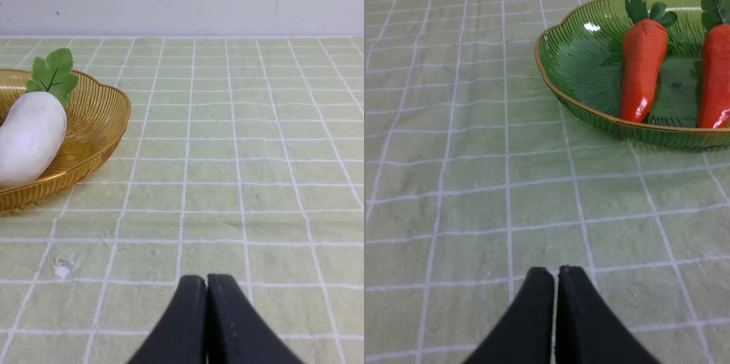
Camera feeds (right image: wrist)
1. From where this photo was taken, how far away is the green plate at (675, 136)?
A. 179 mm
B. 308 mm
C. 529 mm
B. 308 mm
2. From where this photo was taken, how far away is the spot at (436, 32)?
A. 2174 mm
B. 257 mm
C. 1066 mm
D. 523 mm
D. 523 mm
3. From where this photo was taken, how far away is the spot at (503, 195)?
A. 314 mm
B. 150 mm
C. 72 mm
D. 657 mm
A. 314 mm
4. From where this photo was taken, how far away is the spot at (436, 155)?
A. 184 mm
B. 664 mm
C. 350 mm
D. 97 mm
C. 350 mm
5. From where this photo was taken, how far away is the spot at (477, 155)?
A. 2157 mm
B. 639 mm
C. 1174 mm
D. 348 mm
D. 348 mm
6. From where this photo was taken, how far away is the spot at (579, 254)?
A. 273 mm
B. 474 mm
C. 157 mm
A. 273 mm
